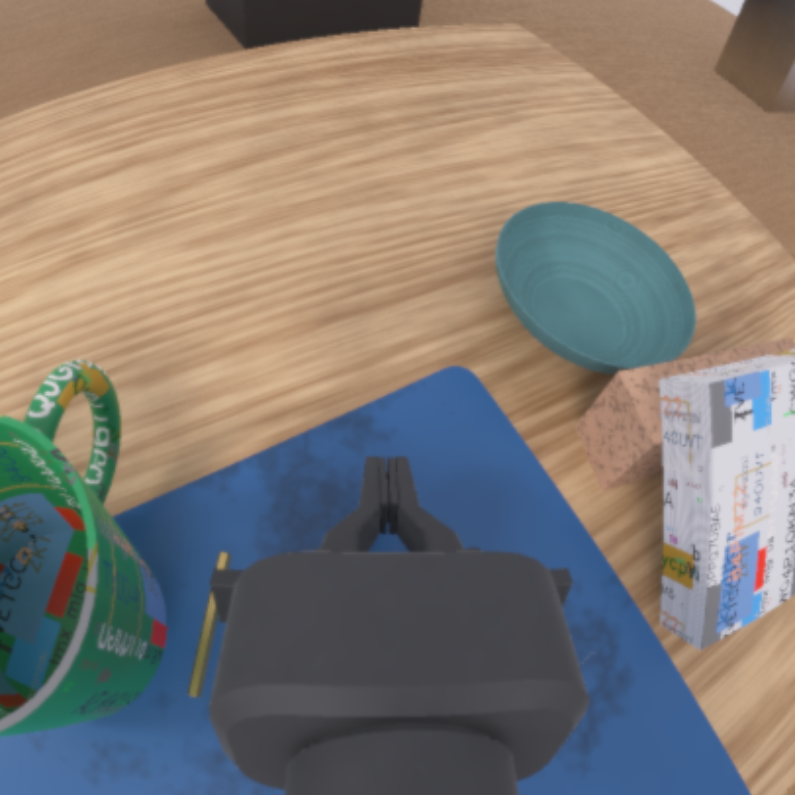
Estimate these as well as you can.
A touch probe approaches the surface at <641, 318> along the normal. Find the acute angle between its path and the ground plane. 56°.
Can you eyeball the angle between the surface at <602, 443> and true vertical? 0°.
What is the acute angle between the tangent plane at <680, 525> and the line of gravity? 0°.
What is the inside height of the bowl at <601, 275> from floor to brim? 2.8cm.
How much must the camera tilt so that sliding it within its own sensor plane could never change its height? 32°.
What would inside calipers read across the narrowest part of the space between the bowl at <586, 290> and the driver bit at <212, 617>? 14.4cm.
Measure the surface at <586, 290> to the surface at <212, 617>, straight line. 22.6cm.
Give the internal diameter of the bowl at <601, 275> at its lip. 9.8cm.
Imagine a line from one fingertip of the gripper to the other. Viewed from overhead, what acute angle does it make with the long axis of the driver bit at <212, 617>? 83°.
